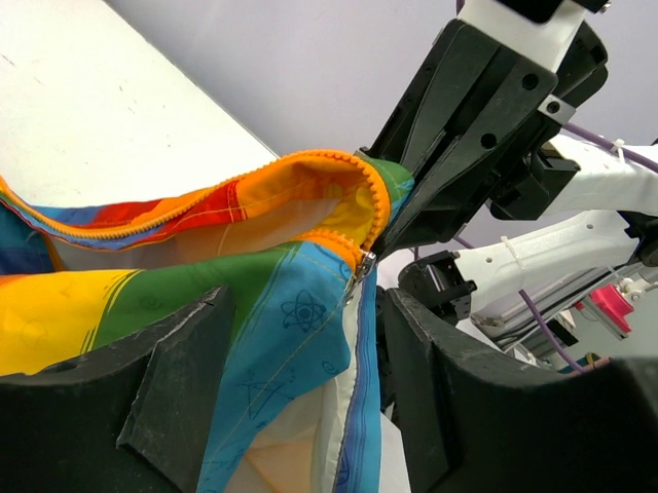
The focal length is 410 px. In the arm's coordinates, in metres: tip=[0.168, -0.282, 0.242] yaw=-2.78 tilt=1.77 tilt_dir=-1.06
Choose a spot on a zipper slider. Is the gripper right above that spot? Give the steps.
Zipper slider: at (368, 262)
Where the gripper would land: (306, 295)
Gap right in the picture ≈ 0.020 m
Gap up in the picture ≈ 0.020 m
Picture right, in the arm's axes = (cos(yaw), sin(yaw)) = (cos(-2.78), sin(-2.78)) = (-0.935, -0.354)
Picture up, in the arm's axes = (-sin(yaw), cos(yaw)) = (0.354, -0.935)
Move = gap right × picture right + gap up × picture up = 0.020 × (-0.935, -0.354) + 0.020 × (0.354, -0.935) = (-0.012, -0.026) m
Goal = tip + move = (0.168, -0.282) + (-0.012, -0.026) = (0.156, -0.308) m
Distance to move = √((-0.012)² + (-0.026)²) = 0.029 m
Lined up (within 0.02 m)? 0.029 ≥ 0.02, so no
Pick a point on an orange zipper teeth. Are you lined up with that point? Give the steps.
Orange zipper teeth: at (377, 189)
Where the gripper would land: (306, 295)
Gap right in the picture ≈ 0.004 m
Gap up in the picture ≈ 0.027 m
Picture right, in the arm's axes = (cos(yaw), sin(yaw)) = (cos(-2.78), sin(-2.78)) = (-0.935, -0.354)
Picture up, in the arm's axes = (-sin(yaw), cos(yaw)) = (0.354, -0.935)
Move = gap right × picture right + gap up × picture up = 0.004 × (-0.935, -0.354) + 0.027 × (0.354, -0.935) = (0.006, -0.027) m
Goal = tip + move = (0.168, -0.282) + (0.006, -0.027) = (0.174, -0.309) m
Distance to move = √(0.006² + (-0.027)²) = 0.028 m
Lined up (within 0.02 m)? 0.028 ≥ 0.02, so no
